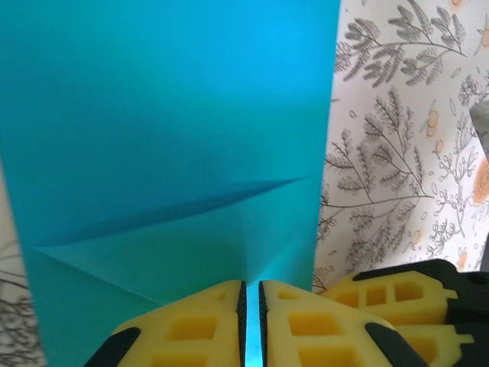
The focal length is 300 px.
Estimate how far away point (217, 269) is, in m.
0.10
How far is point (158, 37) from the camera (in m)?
0.07
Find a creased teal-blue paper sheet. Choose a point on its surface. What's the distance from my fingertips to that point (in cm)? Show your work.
Where the fingertips would meet: pixel (252, 292), depth ≈ 9.4 cm
Creased teal-blue paper sheet: pixel (163, 124), depth ≈ 7.8 cm
Ahead = object depth − fingertip depth = 7.8 − 9.4 = -1.6 cm
Right of the fingertips ≈ -2.4 cm
Down from the fingertips ≈ -5.0 cm
Total distance = √(ahead² + right² + down²) = √((-1.6)² + (-2.4)² + (-5.0)²) = 5.8 cm
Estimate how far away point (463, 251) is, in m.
0.23
